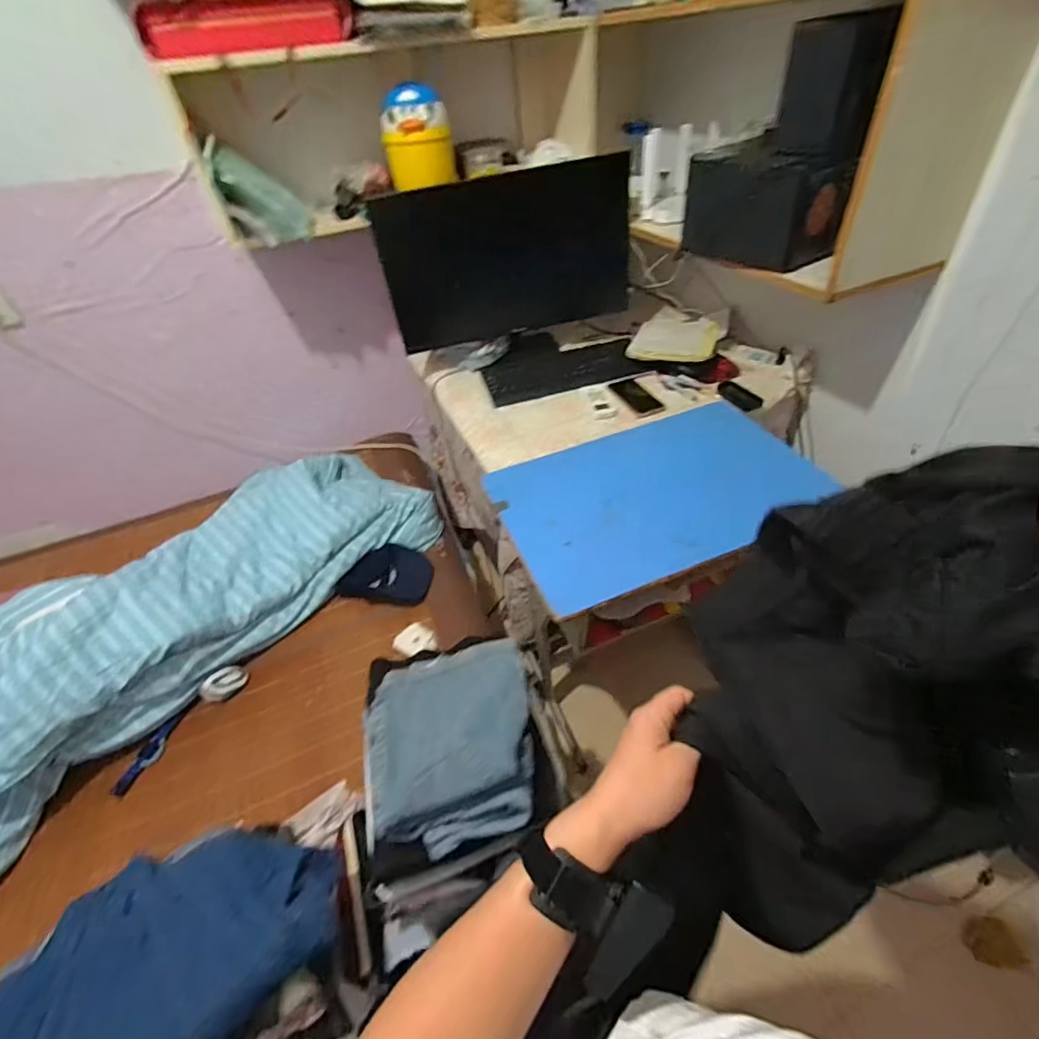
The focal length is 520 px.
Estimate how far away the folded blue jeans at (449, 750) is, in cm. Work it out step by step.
Endpoints: (443, 653), (443, 859)
Physical span ≈ 26.1 cm
Span in the image = 859 − 653 = 206 px
Distance = focal length × physical span / span in the image = 520 × 26.1 / 206 = 65.9 cm
